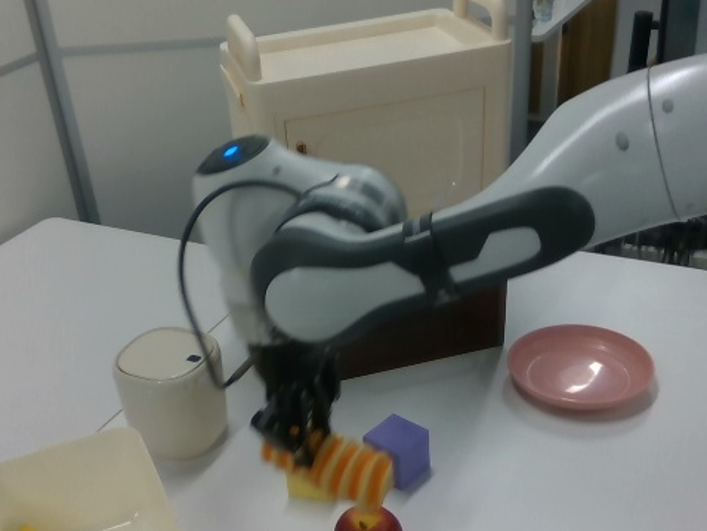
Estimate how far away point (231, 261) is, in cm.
78.5
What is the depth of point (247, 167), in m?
0.739
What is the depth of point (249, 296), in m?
0.806
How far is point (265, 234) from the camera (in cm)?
76.8
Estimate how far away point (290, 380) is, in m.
0.867
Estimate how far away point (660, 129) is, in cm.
60.1
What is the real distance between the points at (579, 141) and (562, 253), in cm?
7.8
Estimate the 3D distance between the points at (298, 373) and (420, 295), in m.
0.229
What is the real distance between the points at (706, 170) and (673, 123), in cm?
3.8
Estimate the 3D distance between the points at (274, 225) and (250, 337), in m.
0.121
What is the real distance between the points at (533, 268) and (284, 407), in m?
0.330
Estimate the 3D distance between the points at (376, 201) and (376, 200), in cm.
0.2
